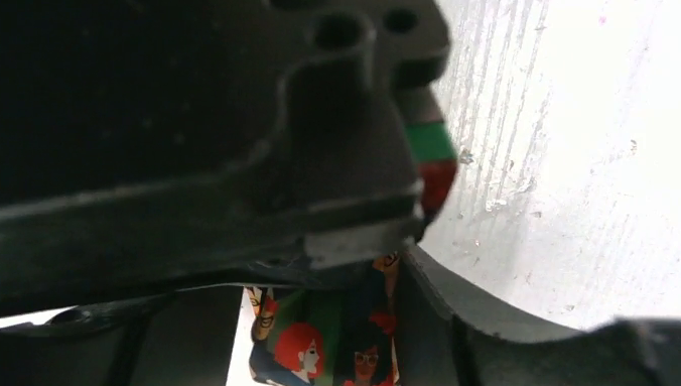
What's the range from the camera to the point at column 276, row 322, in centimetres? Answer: Approximately 11.6 cm
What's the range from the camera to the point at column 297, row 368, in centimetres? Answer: Approximately 11.4 cm
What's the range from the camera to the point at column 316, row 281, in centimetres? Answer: Approximately 10.6 cm
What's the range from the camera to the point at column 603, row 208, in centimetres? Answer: Approximately 14.2 cm
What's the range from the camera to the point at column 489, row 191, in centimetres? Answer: Approximately 14.3 cm
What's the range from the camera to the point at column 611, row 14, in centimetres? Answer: Approximately 12.1 cm
